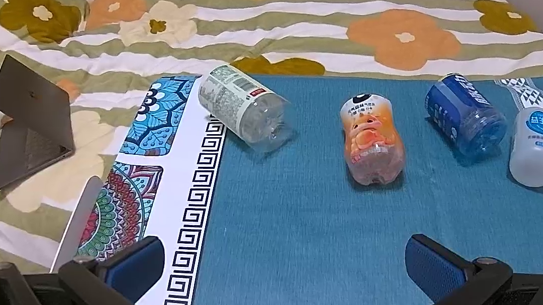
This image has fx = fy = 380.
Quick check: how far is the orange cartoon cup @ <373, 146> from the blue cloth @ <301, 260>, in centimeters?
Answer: 12.4 cm
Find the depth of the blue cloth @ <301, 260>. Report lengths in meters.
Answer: 0.330 m
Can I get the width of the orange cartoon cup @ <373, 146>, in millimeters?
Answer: 53 mm
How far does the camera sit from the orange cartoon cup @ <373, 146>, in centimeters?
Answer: 34.2 cm
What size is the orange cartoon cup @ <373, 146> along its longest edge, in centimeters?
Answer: 9.3 cm
